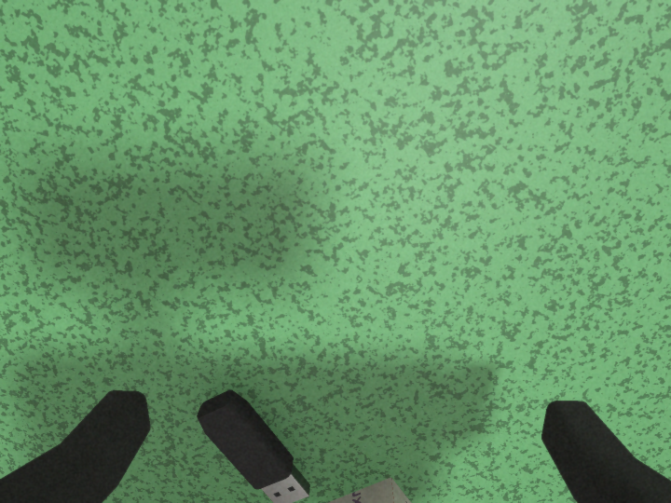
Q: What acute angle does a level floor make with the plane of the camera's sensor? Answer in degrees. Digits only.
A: 25
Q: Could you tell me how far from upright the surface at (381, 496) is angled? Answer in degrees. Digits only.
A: 0
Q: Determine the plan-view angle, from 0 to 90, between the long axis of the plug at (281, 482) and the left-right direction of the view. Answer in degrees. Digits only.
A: 60
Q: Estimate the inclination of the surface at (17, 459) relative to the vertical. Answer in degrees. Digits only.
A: 90
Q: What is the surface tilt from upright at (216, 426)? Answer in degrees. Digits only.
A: 83
